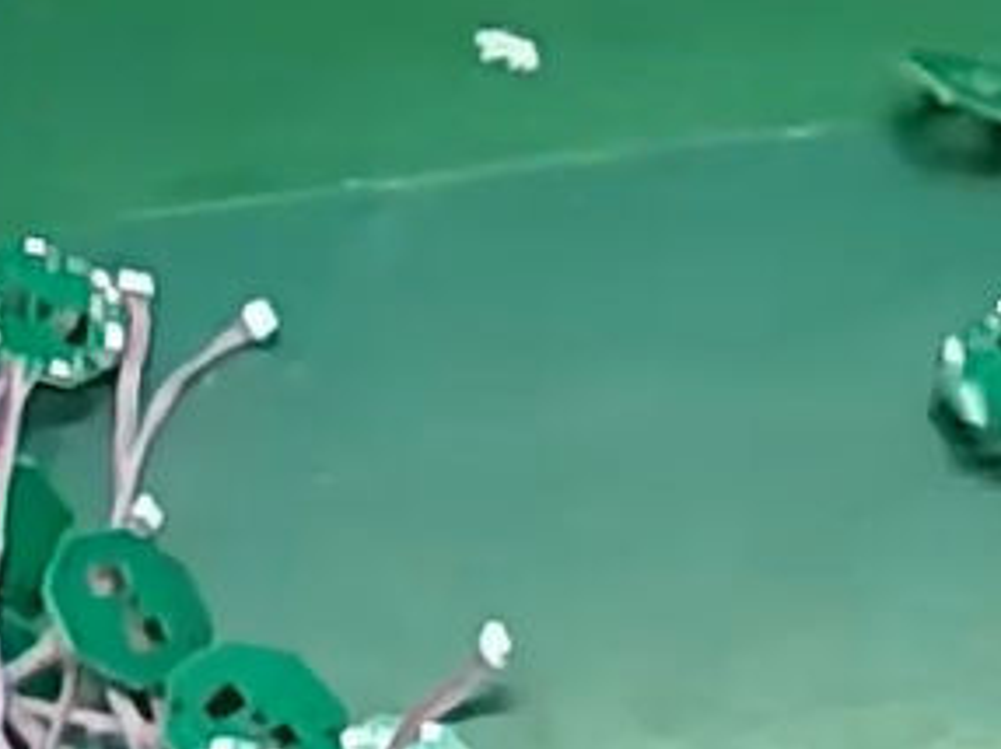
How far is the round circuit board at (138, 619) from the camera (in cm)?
42.3
